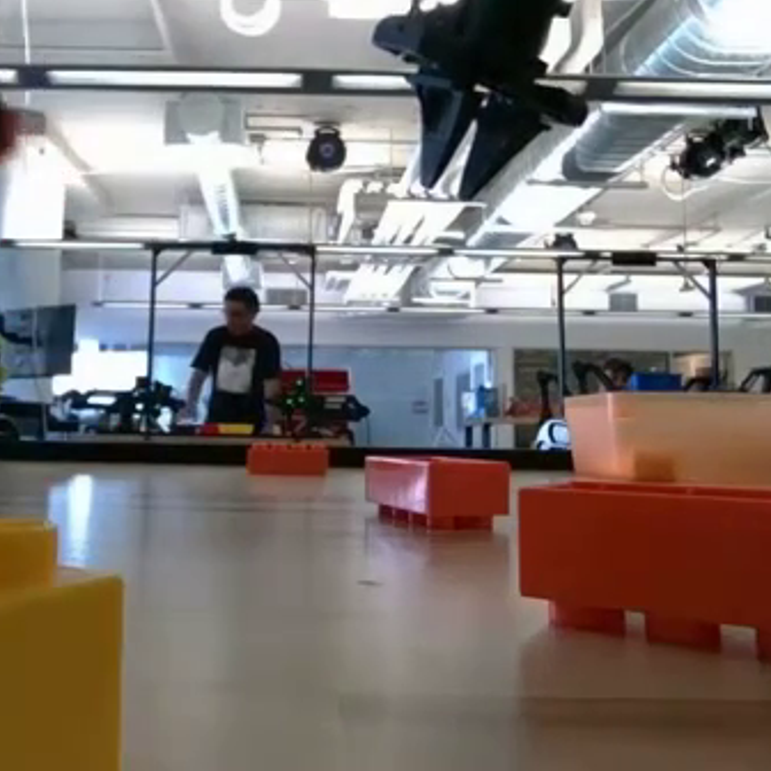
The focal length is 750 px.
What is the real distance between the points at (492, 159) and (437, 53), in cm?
11.6
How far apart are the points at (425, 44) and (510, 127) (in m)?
0.119
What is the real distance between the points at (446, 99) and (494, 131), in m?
0.057
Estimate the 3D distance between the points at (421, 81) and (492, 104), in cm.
8.4
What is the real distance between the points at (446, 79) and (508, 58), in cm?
4.5
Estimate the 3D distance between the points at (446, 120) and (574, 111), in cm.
10.9
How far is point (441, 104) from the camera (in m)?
0.526
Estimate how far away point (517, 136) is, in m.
0.541
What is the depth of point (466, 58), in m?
0.478
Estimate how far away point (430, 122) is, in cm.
53.2
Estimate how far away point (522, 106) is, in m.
0.547
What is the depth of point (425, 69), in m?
0.512
